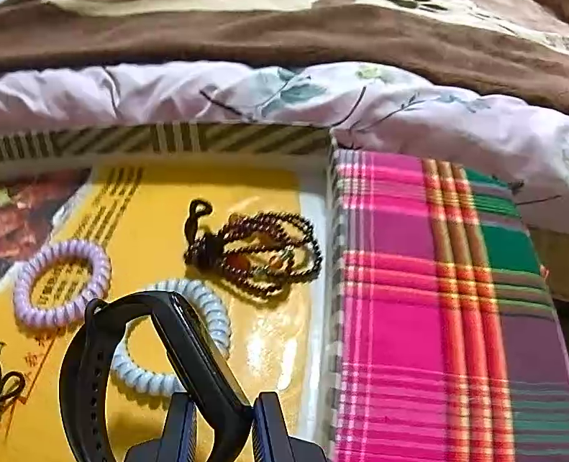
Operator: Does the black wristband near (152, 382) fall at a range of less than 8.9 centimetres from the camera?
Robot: no
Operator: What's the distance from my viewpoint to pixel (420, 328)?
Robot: 18.5 centimetres
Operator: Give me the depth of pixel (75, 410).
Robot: 11.7 centimetres
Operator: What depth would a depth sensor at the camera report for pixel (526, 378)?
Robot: 16.5 centimetres
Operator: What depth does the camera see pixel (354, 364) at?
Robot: 17.2 centimetres
